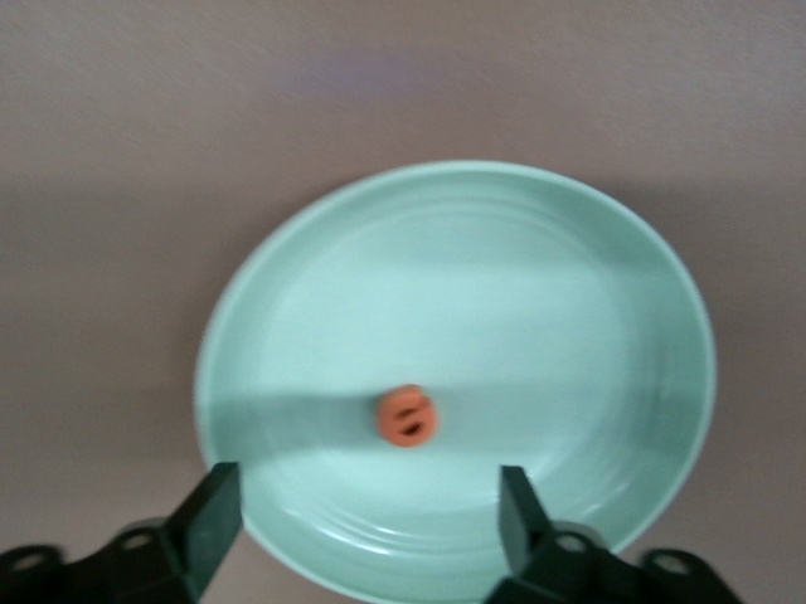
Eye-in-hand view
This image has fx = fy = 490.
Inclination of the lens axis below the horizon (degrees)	71°
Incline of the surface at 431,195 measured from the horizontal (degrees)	43°
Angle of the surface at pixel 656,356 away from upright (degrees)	54°
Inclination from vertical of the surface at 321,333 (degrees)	86°
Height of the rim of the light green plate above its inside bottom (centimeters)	2.2 centimetres
